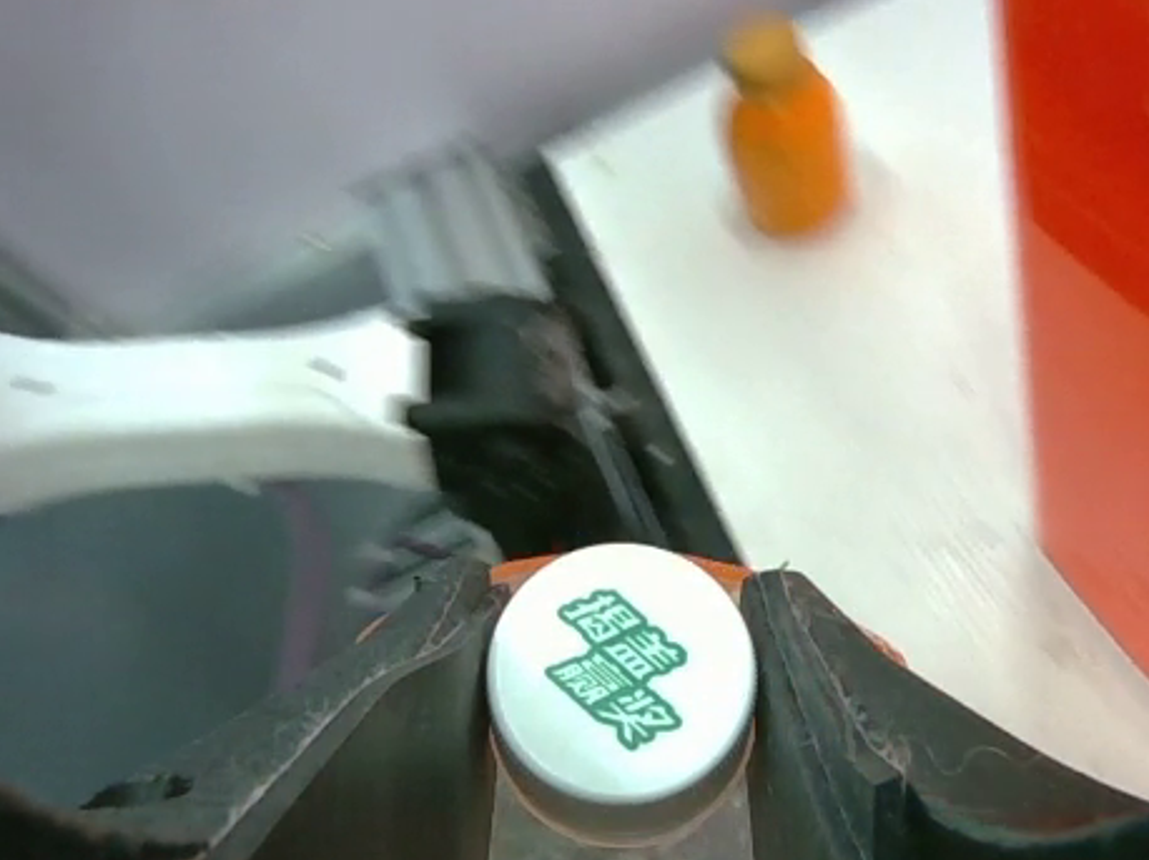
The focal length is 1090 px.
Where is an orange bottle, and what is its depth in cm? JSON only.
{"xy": [781, 119], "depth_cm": 55.1}
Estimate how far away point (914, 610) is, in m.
0.50
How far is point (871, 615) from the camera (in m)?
0.51
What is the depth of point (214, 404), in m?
0.45
